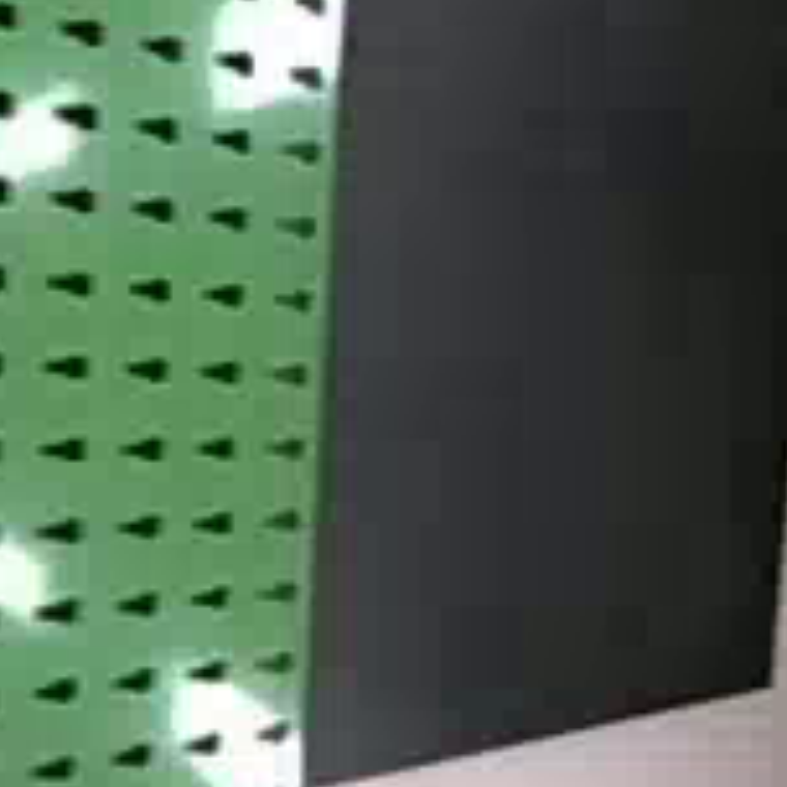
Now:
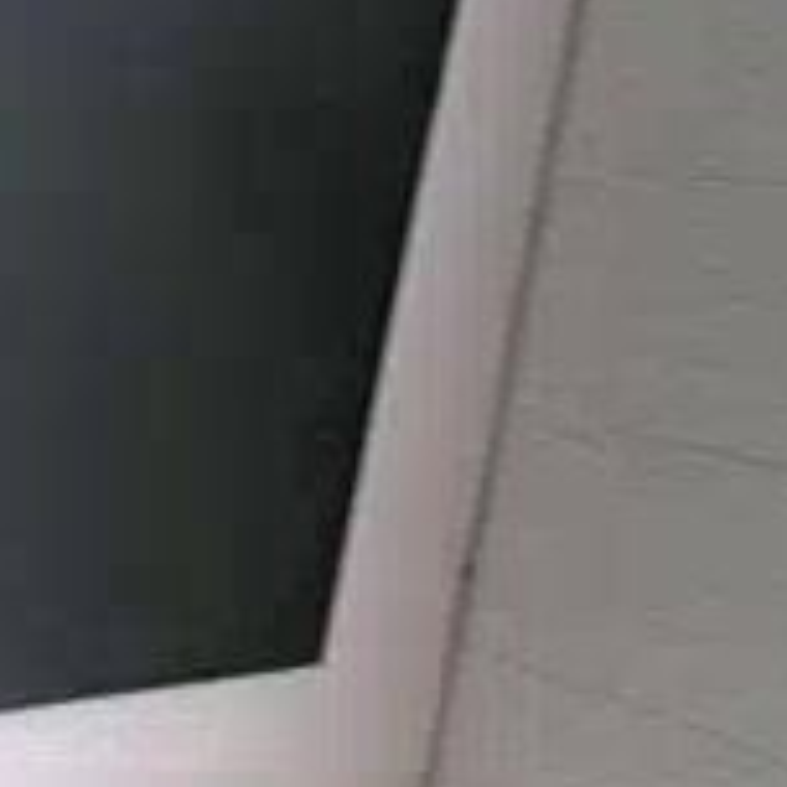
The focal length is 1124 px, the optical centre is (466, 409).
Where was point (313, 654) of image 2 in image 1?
[762, 679]
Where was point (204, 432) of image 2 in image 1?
[650, 465]
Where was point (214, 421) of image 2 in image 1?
[658, 454]
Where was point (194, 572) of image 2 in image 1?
[652, 600]
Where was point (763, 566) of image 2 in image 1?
out of view
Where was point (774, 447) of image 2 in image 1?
out of view
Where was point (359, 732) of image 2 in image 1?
out of view
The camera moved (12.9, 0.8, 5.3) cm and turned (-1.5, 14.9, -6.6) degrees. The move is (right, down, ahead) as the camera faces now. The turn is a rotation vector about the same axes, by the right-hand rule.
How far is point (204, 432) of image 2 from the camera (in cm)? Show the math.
In image 1: (650, 465)
Lens distortion: small
Without the rotation = (650, 465) rotated by (1.5, -14.9, 6.6) degrees = (350, 439)
Parallax in x = 350 - 204 = 146 px
Pixels from centre = 350 - 466 = -116 px
Depth = (focal length · move right - pixels from centre · move ahead) / parallax = (1124 · 12.9 - (-116) · 5.3) / 146 = (14499.6 - (-614.8)) / 146 = 15114.4 / 146 = 103.5 cm
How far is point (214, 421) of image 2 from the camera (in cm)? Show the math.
In image 1: (658, 454)
Lens distortion: small
Without the rotation = (658, 454) rotated by (1.5, -14.9, 6.6) degrees = (359, 429)
Parallax in x = 359 - 214 = 145 px
Pixels from centre = 359 - 466 = -107 px
Depth = (focal length · move right - pixels from centre · move ahead) / parallax = (1124 · 12.9 - (-107) · 5.3) / 145 = (14499.6 - (-567.1)) / 145 = 15066.7 / 145 = 103.9 cm
